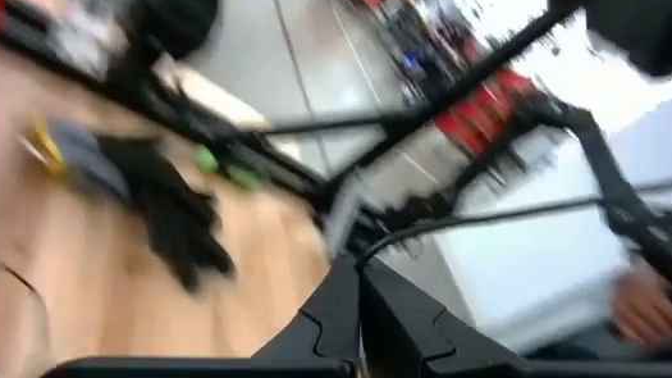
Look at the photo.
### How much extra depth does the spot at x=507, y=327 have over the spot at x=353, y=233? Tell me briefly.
2273 mm more distance.

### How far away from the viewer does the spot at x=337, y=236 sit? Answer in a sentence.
I'd estimate 688 mm.

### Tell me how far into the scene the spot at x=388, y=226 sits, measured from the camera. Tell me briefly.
Around 892 mm.

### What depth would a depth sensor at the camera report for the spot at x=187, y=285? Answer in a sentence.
Its depth is about 413 mm.

